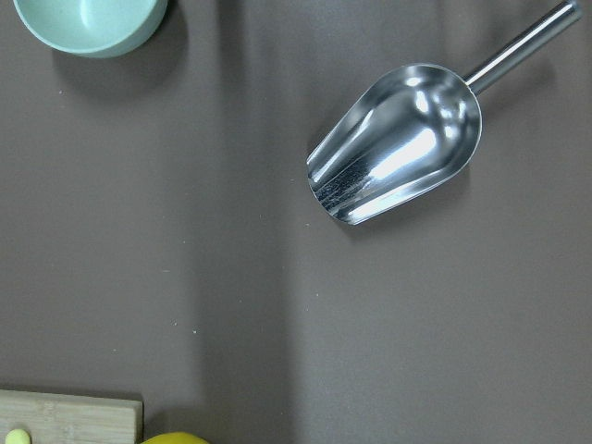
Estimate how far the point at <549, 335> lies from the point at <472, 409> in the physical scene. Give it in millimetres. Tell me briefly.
Around 93 millimetres.
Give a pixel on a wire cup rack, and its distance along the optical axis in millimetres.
I can't spot any wire cup rack.
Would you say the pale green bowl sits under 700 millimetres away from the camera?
Yes
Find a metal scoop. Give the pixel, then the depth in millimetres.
<399, 143>, 356 millimetres
